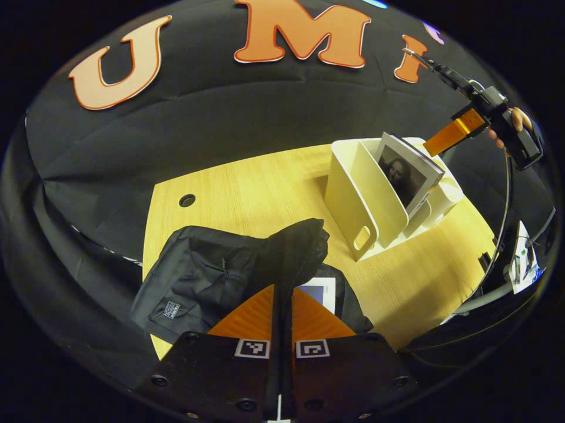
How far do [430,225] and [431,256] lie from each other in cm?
10.2

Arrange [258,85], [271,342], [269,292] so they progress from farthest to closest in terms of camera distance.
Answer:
[258,85] → [269,292] → [271,342]

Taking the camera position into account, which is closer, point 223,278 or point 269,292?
point 269,292

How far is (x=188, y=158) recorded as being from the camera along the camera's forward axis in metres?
0.52

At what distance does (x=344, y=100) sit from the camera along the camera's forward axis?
468mm

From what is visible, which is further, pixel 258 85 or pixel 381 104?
pixel 381 104

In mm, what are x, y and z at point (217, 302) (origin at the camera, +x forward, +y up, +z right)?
(291, -189, -117)

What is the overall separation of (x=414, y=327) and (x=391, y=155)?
461mm

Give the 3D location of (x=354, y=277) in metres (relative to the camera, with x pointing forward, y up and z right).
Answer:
(0.374, -0.166, 0.160)

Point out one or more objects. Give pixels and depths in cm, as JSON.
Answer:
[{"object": "black schoolbag", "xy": [201, 273], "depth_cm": 32.6}, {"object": "wooden table", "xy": [253, 188], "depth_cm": 53.7}, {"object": "white bookshelf", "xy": [356, 202], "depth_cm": 34.1}, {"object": "portrait cover", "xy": [408, 175], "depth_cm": 31.7}]

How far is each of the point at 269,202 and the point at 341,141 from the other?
0.847 ft

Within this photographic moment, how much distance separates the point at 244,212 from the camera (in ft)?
1.60

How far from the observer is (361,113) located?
0.53 meters

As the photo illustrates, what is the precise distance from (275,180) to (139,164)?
1.474ft

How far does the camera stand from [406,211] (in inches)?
13.64

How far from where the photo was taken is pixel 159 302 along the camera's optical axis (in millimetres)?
268

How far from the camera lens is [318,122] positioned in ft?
1.76

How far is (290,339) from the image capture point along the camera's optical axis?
72 mm
